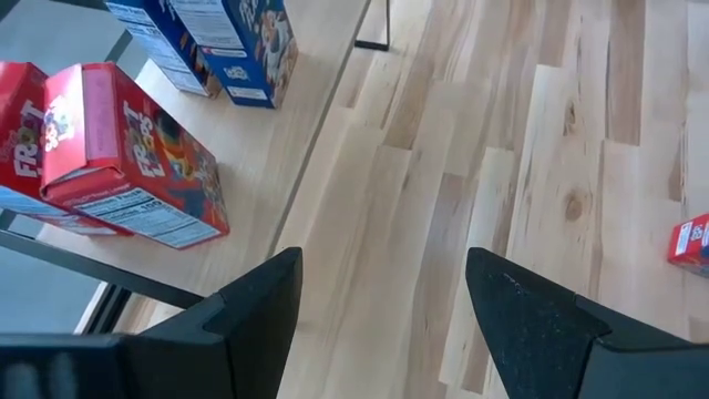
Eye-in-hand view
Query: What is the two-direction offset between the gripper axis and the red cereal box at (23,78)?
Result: 0.199 m left, then 0.053 m up
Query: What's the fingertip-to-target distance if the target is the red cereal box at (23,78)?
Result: 0.237 m
